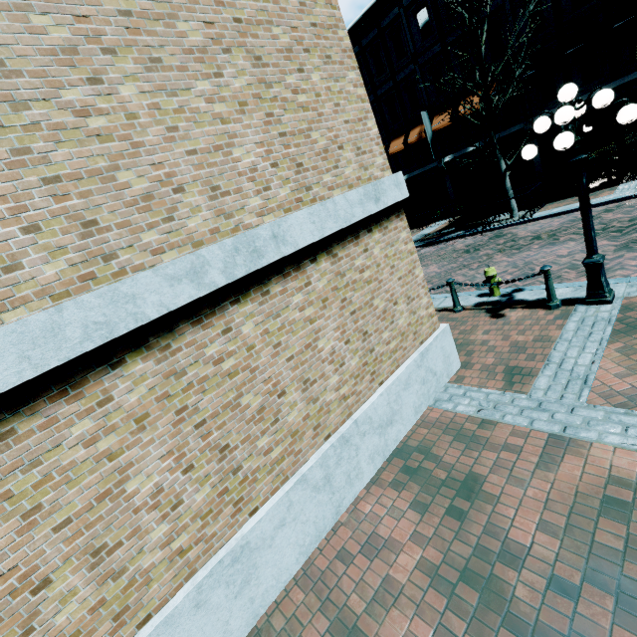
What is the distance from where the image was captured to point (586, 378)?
437 centimetres

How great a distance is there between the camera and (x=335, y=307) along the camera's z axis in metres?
4.11

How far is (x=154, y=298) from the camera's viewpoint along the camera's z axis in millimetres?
2709

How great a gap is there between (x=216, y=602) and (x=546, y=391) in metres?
4.68

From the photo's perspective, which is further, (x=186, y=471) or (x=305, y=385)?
(x=305, y=385)

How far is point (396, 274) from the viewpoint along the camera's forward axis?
193 inches

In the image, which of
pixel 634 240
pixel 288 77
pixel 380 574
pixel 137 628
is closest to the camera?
pixel 137 628

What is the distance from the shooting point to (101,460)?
2.54 meters

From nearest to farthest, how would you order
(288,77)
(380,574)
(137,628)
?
(137,628)
(380,574)
(288,77)

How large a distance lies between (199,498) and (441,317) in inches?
268

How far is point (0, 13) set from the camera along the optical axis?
2.24 metres

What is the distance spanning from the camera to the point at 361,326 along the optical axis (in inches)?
173

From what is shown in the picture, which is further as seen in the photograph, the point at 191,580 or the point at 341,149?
the point at 341,149

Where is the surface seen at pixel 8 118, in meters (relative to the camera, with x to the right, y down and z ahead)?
(-2.19, -1.41, 2.25)

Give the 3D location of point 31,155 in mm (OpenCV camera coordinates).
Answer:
(-2094, -1187, 2322)

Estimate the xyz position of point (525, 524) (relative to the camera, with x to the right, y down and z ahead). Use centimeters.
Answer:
(199, 198, 307)

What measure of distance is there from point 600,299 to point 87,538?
26.0ft

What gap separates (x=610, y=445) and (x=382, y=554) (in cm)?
270

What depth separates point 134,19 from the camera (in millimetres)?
2760

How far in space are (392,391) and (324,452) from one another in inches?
54.6

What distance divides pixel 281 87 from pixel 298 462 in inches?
171

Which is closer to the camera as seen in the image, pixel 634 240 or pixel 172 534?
pixel 172 534

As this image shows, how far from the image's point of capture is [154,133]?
2.84 meters
